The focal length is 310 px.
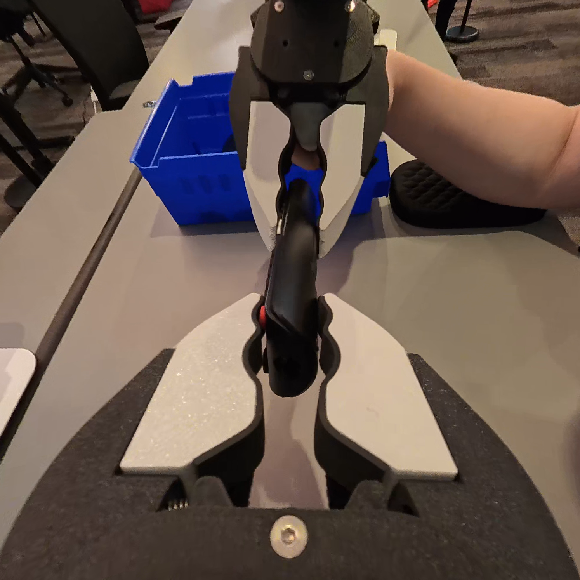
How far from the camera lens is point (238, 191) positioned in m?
0.395

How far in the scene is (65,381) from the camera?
0.317 meters

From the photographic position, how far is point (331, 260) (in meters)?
0.381

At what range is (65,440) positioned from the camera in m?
0.279

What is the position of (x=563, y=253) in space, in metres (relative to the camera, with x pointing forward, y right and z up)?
(0.353, 0.309, 0.039)

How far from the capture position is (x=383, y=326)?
12.58 inches

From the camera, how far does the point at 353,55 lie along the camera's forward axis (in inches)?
7.61

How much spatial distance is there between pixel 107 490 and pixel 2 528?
312mm

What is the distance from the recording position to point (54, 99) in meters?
2.566

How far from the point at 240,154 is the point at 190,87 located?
0.377 metres

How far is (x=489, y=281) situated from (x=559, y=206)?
98 mm

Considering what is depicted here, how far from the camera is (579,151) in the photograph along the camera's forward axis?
0.960ft

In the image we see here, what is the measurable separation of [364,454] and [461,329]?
291 mm

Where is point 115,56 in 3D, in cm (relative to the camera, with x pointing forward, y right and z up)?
(115.8, -59.4, 79.2)

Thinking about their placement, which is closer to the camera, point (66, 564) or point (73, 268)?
point (66, 564)

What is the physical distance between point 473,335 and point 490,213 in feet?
0.525

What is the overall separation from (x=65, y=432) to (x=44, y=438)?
0.063 feet

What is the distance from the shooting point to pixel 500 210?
364 mm

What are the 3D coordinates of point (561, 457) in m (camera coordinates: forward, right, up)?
(0.232, 0.214, -0.133)
